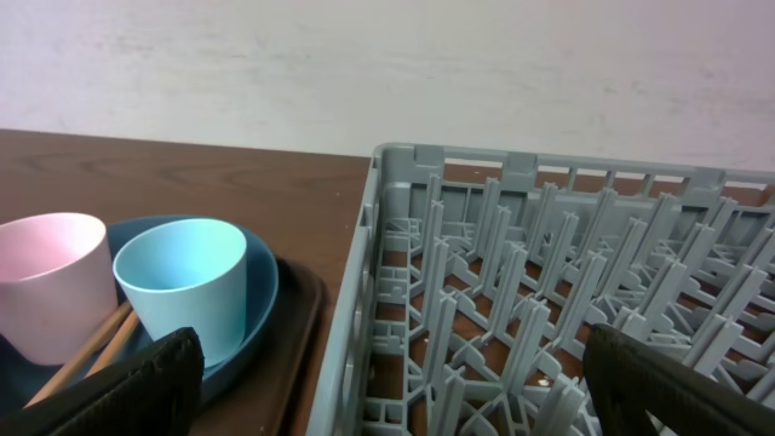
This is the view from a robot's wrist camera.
<question>Between the pink cup located at [57, 285] and the light blue cup located at [178, 265], which would max() with key set to pixel x return, the light blue cup located at [178, 265] or the pink cup located at [57, 285]?
[A] the pink cup
[B] the light blue cup</question>
<answer>B</answer>
<question>To set a sponge in the opposite half of the image from the part of the brown tray located at [246, 412], should the robot put it in the left or right half?
[A] left
[B] right</question>
<answer>B</answer>
<question>If the camera rolled a full turn around its lens axis, which side of the image would the light blue cup located at [178, 265] be on, right or left?
[A] right
[B] left</question>
<answer>B</answer>
<question>Which half of the photo, left or right, would you crop off to keep the pink cup located at [57, 285]?
[A] left
[B] right</question>
<answer>B</answer>
